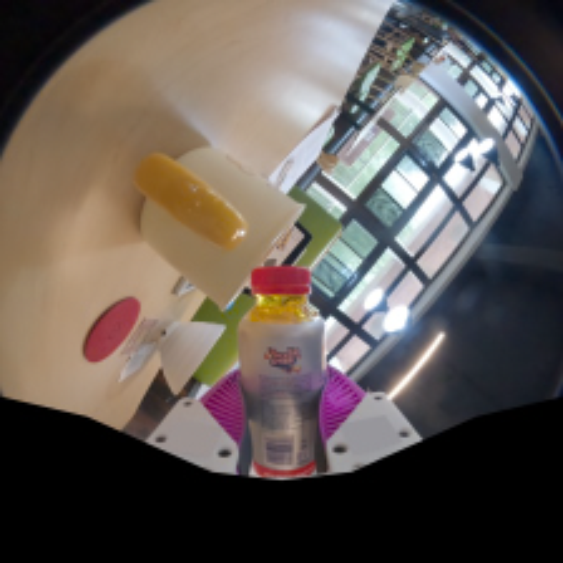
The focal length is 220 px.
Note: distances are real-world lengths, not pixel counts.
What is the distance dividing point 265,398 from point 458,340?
3.213 meters

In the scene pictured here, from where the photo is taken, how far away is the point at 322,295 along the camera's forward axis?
3.136m

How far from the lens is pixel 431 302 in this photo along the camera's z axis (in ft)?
9.165

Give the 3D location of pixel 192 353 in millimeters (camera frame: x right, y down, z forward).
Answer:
(-164, 132, 359)

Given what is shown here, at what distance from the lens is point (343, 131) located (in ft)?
7.524

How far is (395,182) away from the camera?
8.561 ft

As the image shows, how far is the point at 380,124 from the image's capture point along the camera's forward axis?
2.318 meters

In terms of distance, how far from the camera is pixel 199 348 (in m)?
0.367

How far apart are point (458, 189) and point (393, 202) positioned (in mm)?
1329

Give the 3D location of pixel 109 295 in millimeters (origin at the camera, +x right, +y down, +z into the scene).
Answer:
(-136, 12, 132)

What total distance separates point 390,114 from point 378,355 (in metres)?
3.813

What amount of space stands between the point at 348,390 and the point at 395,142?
355.3cm

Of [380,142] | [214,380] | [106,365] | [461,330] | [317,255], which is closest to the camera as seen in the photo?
[106,365]

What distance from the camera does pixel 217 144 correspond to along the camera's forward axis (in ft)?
0.437

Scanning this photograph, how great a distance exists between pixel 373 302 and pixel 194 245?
98.81 inches

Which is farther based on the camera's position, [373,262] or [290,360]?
[373,262]

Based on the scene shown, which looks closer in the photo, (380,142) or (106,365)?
(106,365)

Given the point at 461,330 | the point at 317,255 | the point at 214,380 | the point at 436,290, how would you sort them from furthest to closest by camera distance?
the point at 436,290 > the point at 461,330 > the point at 214,380 > the point at 317,255

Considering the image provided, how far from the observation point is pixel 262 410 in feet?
0.327

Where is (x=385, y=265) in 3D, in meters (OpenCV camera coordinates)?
(1.514, -0.223, 2.980)

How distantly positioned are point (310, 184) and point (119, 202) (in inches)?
116.25

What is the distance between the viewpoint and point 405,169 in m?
2.511

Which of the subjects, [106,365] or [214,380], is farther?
[214,380]
